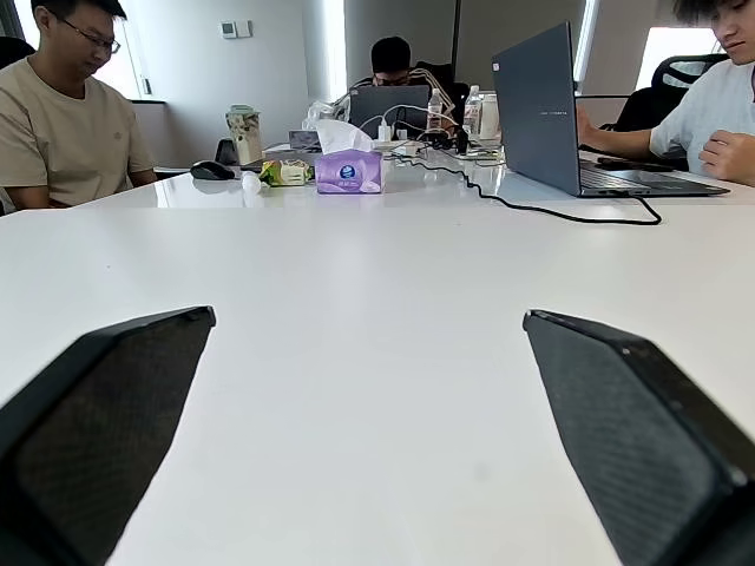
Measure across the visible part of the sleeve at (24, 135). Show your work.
True size ~ 18.7 cm
Endpoints: (24, 107), (24, 185)
Size in the image = 185 - 107 = 78 px
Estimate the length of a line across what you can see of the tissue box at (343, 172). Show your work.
True size ~ 11.9 cm
Endpoints: (315, 172), (381, 172)
Size in the image = 381 - 315 = 66 px
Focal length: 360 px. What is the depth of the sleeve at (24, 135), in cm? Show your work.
Depth = focal length * true size / size in the image = 360 * 18.7 / 78 = 86.3 cm
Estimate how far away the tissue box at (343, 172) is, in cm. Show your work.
Depth = focal length * true size / size in the image = 360 * 11.9 / 66 = 64.9 cm
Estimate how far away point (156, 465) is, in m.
0.073
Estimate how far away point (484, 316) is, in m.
0.261
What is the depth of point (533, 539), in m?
0.127
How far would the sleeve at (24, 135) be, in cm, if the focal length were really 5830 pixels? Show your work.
Depth = focal length * true size / size in the image = 5830 * 18.7 / 78 = 1397.7 cm
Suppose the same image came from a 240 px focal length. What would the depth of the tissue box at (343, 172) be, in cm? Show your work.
Depth = focal length * true size / size in the image = 240 * 11.9 / 66 = 43.3 cm
